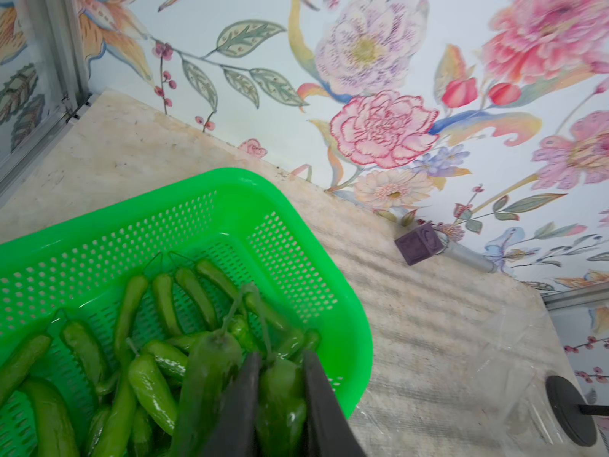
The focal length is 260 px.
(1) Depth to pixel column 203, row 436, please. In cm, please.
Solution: 8.3 centimeters
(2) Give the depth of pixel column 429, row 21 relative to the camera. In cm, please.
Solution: 28.9 centimeters
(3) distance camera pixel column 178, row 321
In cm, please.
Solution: 25.9 centimeters
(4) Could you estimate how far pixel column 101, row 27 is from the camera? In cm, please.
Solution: 30.3 centimeters
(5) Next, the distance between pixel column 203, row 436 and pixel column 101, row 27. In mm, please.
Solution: 442 millimeters
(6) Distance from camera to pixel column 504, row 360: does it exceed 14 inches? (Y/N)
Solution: Y
